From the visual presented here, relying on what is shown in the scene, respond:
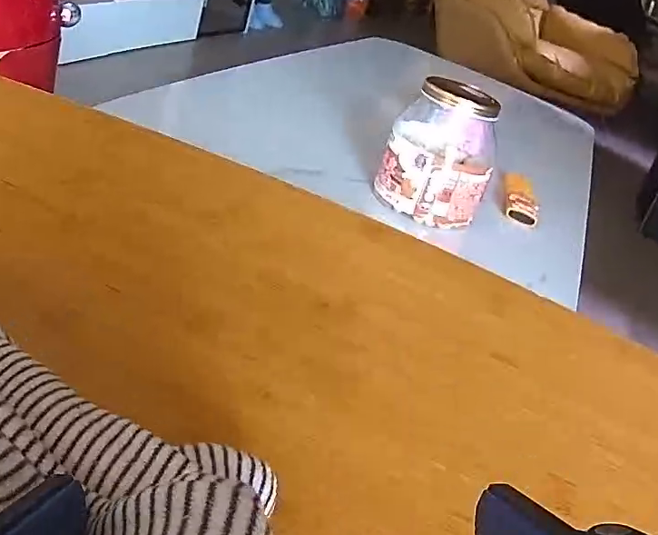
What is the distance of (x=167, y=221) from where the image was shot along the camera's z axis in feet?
1.136

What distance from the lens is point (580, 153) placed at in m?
1.249

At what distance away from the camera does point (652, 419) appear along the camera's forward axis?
31.5 cm

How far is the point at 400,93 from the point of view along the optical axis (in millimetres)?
1196

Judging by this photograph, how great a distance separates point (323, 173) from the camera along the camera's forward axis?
0.773 m

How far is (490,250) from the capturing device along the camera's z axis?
0.719 m

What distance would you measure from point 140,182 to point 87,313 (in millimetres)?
129

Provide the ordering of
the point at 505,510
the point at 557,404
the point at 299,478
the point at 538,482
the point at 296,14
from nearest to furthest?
1. the point at 505,510
2. the point at 299,478
3. the point at 538,482
4. the point at 557,404
5. the point at 296,14

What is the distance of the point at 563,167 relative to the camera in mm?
1115

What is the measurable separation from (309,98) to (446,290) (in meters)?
0.709

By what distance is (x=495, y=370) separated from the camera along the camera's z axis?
312 millimetres

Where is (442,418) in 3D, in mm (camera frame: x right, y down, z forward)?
(47, 61, 272)

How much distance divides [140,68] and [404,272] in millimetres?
2140

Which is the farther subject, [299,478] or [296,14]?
[296,14]

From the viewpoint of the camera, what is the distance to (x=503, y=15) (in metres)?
2.149

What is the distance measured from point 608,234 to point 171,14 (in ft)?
5.980

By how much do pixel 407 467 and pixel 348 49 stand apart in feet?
4.221

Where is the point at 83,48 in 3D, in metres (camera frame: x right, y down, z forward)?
(-0.836, -0.776, 2.165)

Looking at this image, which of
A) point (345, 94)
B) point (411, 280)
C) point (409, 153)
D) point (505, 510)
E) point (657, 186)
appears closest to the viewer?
point (505, 510)

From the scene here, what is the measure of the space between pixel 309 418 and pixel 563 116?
1443mm

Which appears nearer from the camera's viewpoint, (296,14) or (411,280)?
(411,280)

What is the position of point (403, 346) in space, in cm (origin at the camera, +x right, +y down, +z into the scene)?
(3.4, 3.6, 30.8)

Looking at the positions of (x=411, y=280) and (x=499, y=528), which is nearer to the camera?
(x=499, y=528)
